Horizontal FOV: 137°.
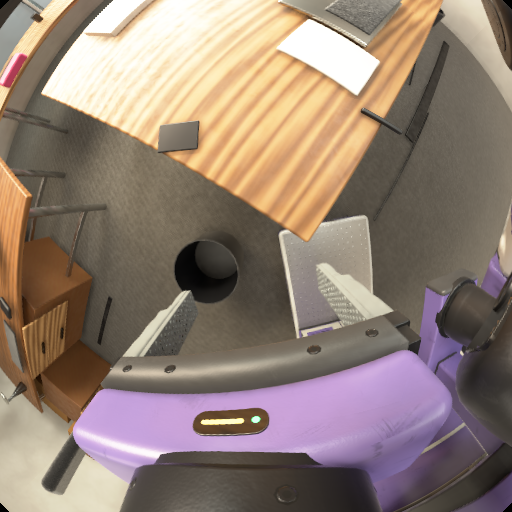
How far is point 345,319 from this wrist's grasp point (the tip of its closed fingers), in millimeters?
85

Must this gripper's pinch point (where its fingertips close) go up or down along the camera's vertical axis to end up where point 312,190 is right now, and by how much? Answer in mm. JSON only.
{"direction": "up", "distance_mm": 189}

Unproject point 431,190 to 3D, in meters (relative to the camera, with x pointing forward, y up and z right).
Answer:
(1.187, 0.497, 1.331)

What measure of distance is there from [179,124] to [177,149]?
0.07m

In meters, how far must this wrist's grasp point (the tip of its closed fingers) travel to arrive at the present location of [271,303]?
1.23

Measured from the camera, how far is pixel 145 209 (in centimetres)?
123.5

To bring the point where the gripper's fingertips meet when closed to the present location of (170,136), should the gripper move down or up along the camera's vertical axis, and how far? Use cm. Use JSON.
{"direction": "up", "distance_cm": 33.1}

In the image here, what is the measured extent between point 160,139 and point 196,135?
0.321ft

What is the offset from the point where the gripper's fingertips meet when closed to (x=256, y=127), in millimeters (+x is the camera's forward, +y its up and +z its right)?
(273, 343, 2)

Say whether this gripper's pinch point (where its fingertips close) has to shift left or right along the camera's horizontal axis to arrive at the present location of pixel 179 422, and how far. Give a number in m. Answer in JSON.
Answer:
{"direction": "left", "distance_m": 0.019}

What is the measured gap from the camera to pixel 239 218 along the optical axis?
1.25 meters

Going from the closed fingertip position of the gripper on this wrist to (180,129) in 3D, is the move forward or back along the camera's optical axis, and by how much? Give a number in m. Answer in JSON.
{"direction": "forward", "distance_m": 0.264}

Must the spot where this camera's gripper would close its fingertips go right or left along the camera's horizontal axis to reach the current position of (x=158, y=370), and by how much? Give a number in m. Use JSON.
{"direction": "left", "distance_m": 0.034}

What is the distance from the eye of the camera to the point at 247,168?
48.1 centimetres

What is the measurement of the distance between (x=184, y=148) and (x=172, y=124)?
8.0 cm

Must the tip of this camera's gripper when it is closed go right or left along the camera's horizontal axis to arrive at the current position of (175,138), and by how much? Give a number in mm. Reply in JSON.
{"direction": "left", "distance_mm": 200}

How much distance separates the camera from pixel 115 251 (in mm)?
1298

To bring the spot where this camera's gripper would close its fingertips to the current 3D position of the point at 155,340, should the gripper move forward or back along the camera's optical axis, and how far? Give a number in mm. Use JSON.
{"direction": "back", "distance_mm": 76}

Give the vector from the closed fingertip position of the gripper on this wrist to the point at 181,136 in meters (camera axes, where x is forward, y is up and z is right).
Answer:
(0.269, 0.327, -0.184)

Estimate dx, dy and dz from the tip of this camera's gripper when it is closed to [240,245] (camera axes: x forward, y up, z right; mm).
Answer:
(1069, 92, -90)
